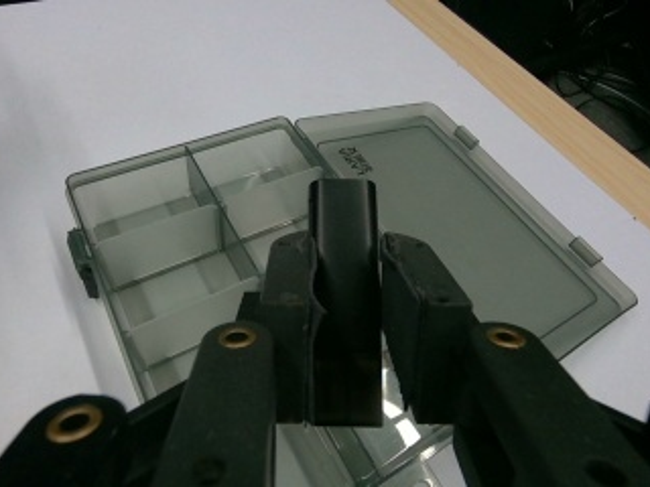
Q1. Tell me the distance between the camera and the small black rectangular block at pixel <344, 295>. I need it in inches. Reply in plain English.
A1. Approximately 3.5 inches.

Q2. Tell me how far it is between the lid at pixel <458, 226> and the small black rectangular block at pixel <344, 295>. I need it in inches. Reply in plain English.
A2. Straight line: 8.7 inches.

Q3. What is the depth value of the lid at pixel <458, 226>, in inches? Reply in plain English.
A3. 11.5 inches.

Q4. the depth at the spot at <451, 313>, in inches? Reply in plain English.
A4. Somewhere near 2.8 inches.

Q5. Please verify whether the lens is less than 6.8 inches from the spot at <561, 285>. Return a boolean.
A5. false

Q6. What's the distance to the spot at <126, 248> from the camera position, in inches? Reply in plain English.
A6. It's 8.4 inches away.

